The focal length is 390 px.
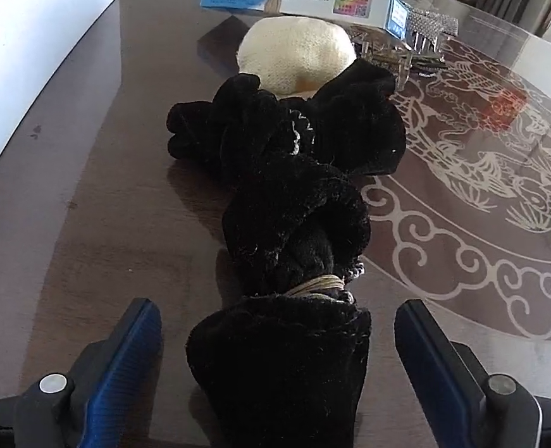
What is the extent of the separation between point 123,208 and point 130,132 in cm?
4.7

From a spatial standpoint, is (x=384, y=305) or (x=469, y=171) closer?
(x=384, y=305)

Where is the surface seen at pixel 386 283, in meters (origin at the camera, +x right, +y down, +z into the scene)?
(0.045, 0.024, 0.151)

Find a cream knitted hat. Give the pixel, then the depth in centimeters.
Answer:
(297, 50), 17.5 centimeters

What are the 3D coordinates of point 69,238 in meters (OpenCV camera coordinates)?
(-0.079, 0.006, 0.135)

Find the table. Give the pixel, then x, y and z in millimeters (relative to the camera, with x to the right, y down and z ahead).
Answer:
(62,208), at (-87, -5, 142)

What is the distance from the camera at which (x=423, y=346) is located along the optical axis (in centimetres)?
9.2

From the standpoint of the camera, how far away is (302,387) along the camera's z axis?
8.0cm

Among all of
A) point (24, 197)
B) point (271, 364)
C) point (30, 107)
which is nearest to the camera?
point (271, 364)

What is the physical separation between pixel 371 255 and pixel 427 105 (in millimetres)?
140

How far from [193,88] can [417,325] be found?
0.170 m

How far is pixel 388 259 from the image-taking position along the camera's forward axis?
6.24 inches

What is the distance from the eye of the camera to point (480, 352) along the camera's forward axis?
0.454ft

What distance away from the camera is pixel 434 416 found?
0.080m

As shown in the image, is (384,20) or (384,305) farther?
(384,20)

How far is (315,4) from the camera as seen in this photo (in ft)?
0.622

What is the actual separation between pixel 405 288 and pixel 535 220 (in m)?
0.114

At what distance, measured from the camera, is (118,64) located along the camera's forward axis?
20.8 centimetres

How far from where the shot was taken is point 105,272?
13.1 cm

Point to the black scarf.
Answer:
(284, 208)
